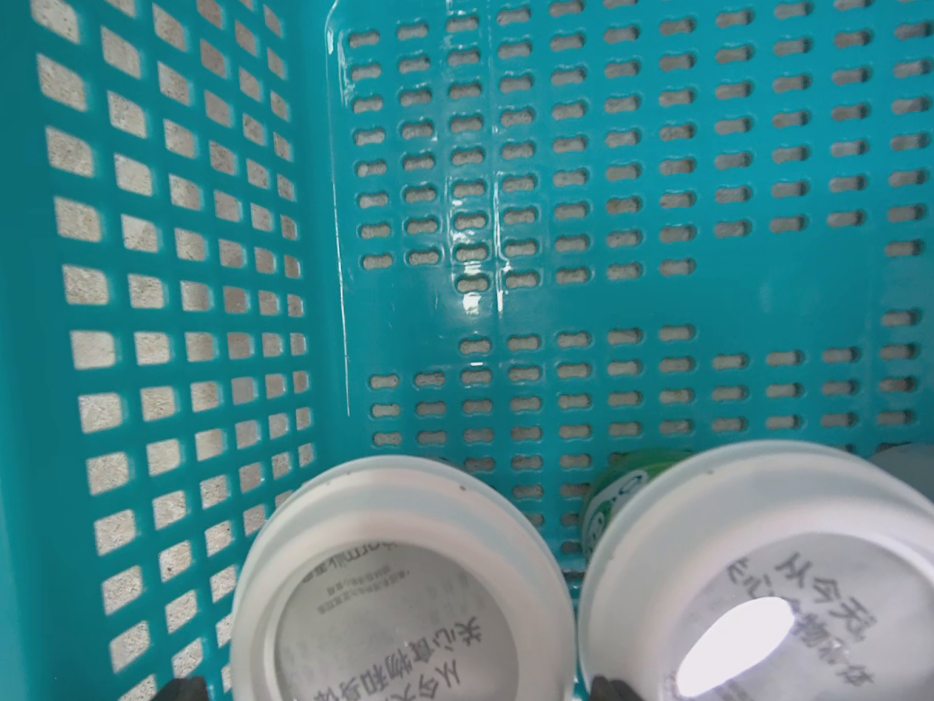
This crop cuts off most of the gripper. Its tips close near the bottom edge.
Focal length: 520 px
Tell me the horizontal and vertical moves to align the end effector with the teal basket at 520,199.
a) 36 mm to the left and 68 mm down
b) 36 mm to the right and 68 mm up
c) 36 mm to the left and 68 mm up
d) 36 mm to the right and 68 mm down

b

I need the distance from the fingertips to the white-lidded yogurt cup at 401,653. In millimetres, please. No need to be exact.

13 mm

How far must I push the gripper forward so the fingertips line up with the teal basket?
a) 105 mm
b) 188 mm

a

